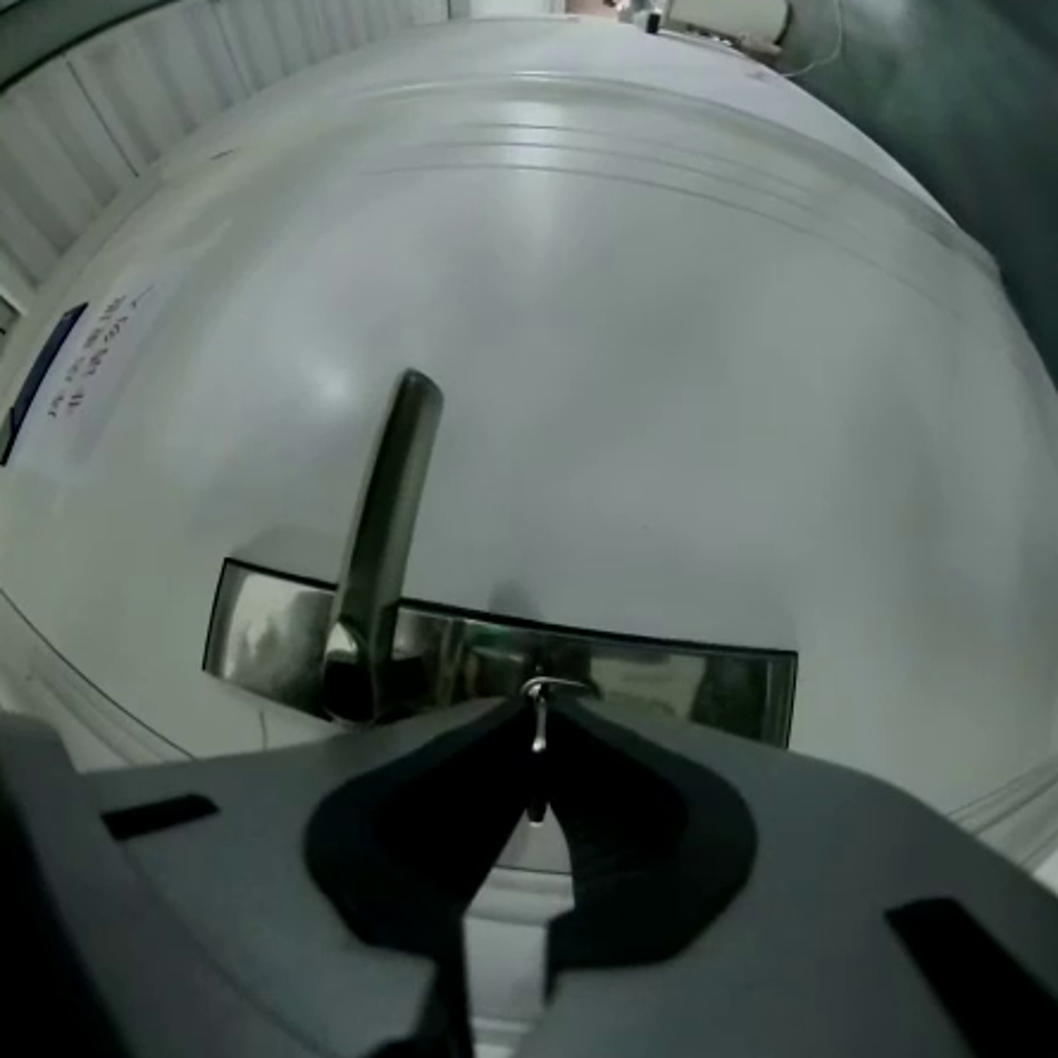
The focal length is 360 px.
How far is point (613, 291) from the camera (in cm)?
23.3
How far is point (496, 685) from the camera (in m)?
0.156
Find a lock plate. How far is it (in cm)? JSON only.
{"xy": [499, 651], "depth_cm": 16.3}
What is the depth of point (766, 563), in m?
0.183
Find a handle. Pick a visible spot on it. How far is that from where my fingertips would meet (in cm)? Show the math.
Where the fingertips would meet: pixel (526, 698), depth ~ 10.7 cm
Handle: pixel (389, 534), depth ~ 12.0 cm
Ahead = object depth - fingertip depth = 12.0 - 10.7 = 1.3 cm
Right of the fingertips ~ -4.9 cm
Down from the fingertips ~ -5.1 cm
Distance = sqrt(ahead**2 + right**2 + down**2) = sqrt(1.3**2 + (-4.9)**2 + (-5.1)**2) = 7.2 cm
